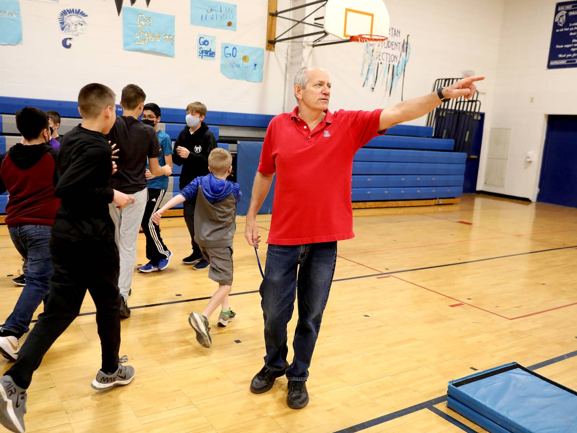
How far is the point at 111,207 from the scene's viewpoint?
123 inches

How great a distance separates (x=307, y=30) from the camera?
849 centimetres

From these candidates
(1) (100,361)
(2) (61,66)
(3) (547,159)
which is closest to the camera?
(1) (100,361)

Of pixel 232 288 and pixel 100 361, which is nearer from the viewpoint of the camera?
pixel 100 361

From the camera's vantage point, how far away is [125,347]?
2.96m

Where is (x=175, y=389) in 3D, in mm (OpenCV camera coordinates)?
(-584, 891, 2517)

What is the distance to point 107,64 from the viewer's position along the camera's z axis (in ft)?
22.8

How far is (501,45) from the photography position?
12056 mm

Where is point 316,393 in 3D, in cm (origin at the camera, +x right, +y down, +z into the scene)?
(15, 94, 257)

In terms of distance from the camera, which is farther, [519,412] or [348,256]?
[348,256]

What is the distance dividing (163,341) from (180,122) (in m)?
4.88

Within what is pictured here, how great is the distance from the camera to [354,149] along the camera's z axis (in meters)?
2.34

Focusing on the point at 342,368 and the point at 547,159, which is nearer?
the point at 342,368

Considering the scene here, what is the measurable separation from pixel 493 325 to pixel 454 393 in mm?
1391

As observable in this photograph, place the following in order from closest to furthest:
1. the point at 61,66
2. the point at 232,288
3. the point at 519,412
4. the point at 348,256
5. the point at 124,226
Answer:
1. the point at 519,412
2. the point at 124,226
3. the point at 232,288
4. the point at 348,256
5. the point at 61,66

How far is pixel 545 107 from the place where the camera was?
11.1 metres

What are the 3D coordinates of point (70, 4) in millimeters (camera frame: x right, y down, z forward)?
(-2924, -2845, 6525)

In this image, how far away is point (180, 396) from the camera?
2447 mm

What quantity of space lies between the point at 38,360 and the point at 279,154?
140cm

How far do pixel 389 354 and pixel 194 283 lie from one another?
6.20 feet

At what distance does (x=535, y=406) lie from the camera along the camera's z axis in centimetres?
239

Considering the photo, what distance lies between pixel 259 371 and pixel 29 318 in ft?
4.44

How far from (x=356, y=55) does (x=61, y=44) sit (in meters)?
5.41
